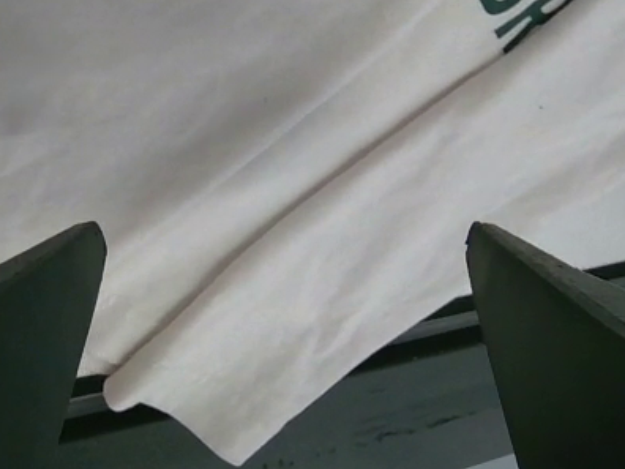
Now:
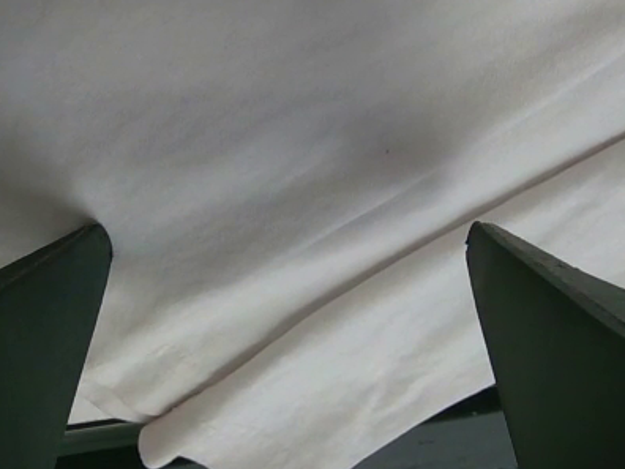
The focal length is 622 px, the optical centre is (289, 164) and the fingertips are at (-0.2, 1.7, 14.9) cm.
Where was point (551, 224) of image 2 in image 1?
[424, 158]
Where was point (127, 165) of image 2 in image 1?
[56, 127]
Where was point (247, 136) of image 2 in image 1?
[148, 96]
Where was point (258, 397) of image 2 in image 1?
[203, 342]
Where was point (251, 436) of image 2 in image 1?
[204, 381]
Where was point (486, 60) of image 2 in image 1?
[330, 18]
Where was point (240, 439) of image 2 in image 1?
[195, 385]
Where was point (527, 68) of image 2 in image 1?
[364, 22]
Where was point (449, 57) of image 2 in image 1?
[299, 18]
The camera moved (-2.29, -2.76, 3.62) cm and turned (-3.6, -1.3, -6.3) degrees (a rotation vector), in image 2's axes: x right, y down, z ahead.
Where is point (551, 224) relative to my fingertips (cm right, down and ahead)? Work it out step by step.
Same point in image 1: (424, 158)
Lens distortion: small
Corrected for the turn = (424, 158) rotated by (3.6, 1.3, 6.3) degrees = (441, 135)
Shift in x = 441 - 551 = -110 px
Pixels from centre = 441 - 289 = 152 px
Depth = (focal length × move right - pixels from centre × move ahead) / shift = (622 × (-2.29) - 152 × 3.62) / (-110) = (-1424.38 - 550.24) / (-110) = -1974.62 / (-110) = 18.0 cm
Right of the camera = (x - centre x) × depth / focal length = (551 - 289) × 18.0 / 622 = 7.6 cm
Down from the camera = (y - centre y) × depth / focal length = (224 - 164) × 18.0 / 622 = 1.7 cm
Offset = (right, down, depth) - fingertips = (7.6, 1.7, 18.0) - (-0.2, 1.7, 14.9) = (7.8, 0.0, 3.1) cm
If I closed now, would that point be between the fingertips? no
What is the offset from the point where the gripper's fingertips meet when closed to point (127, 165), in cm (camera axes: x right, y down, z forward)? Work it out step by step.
Same point in image 1: (56, 127)
Lens distortion: small
Corrected for the turn = (56, 127) rotated by (3.6, 1.3, 6.3) degrees = (78, 63)
Shift in y = 63 - 165 = -102 px
Pixels from centre = 63 - 164 = -101 px
Depth = (focal length × move down - pixels from centre × move ahead) / shift = (622 × (-2.76) - (-101) × 3.62) / (-102) = (-1716.72 - (-365.62)) / (-102) = -1351.1 / (-102) = 13.2 cm
Right of the camera = (x - centre x) × depth / focal length = (127 - 289) × 13.2 / 622 = -3.4 cm
Down from the camera = (y - centre y) × depth / focal length = (165 - 164) × 13.2 / 622 = 0.0 cm
Offset = (right, down, depth) - fingertips = (-3.4, 0.0, 13.2) - (-0.2, 1.7, 14.9) = (-3.2, -1.7, -1.7) cm
If I closed now, would that point be between the fingertips? no
